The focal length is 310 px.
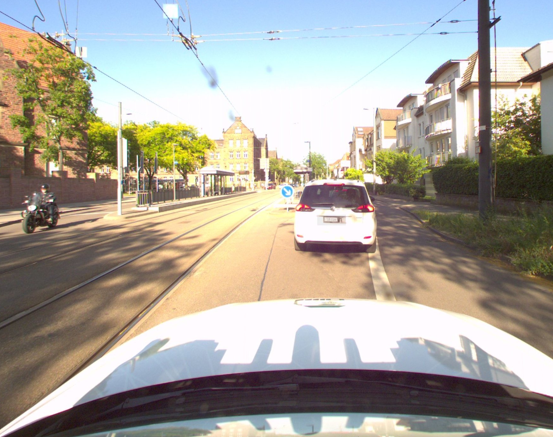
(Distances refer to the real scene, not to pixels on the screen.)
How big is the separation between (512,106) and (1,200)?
1318 inches

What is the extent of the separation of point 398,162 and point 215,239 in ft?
76.1

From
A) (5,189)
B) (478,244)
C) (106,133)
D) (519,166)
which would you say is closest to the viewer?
(478,244)

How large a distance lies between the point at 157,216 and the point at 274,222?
23.8ft

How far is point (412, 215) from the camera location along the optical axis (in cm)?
1388

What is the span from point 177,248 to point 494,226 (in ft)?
25.1

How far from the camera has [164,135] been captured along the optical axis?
5561 cm

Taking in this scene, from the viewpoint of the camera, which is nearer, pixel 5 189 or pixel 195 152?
pixel 5 189

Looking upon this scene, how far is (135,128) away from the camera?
60158mm

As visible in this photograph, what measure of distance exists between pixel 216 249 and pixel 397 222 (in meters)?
7.46

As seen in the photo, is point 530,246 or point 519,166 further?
point 519,166

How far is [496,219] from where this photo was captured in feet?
22.4

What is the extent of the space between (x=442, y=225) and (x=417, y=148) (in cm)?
2591

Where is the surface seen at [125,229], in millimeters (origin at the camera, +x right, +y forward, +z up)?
(-5391, 12226, -299)

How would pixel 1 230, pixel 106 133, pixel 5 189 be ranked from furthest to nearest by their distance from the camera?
pixel 106 133 > pixel 5 189 > pixel 1 230

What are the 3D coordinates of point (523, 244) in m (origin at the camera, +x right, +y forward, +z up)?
(4.58, 5.24, -0.50)

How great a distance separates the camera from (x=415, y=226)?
1058cm

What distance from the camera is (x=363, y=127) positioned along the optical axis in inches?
2575

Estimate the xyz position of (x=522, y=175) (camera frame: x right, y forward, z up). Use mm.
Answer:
(9091, 10199, 1511)

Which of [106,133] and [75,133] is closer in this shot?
[75,133]

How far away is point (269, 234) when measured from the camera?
9.41 m

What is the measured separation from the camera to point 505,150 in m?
15.5

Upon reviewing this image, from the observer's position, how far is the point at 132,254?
25.1ft
